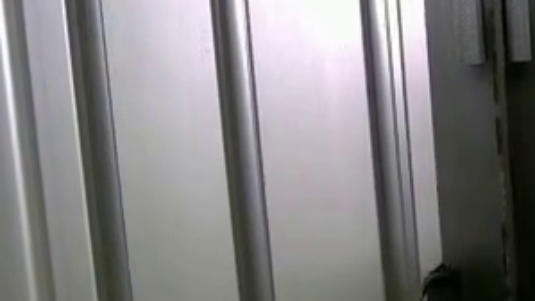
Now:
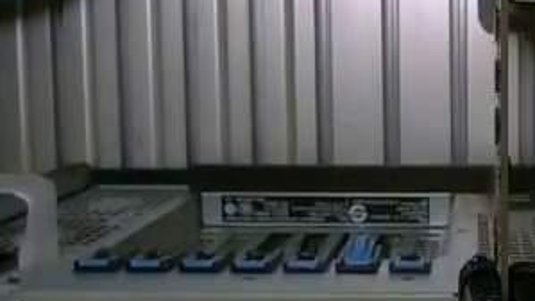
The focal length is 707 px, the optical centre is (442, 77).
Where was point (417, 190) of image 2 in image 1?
out of view
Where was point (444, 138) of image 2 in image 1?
out of view
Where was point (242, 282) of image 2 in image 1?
out of view
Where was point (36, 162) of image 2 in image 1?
out of view
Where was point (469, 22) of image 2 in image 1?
out of view
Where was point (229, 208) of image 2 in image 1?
out of view
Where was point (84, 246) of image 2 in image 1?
out of view
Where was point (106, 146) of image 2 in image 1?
out of view
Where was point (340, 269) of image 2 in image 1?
out of view
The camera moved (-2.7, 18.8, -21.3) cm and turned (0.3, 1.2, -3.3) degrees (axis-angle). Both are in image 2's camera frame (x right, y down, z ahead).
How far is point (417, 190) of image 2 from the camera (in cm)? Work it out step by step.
Match in image 1: out of view, so can't triangulate
Depth ~ 39.8 cm
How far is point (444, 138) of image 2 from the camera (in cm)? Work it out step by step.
Match in image 1: out of view, so can't triangulate
Depth ~ 41.0 cm
